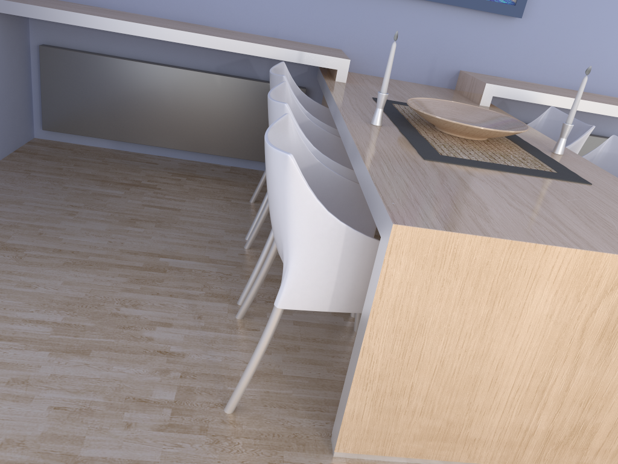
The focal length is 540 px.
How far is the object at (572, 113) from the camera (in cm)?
210.4
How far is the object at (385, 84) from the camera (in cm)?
201.2
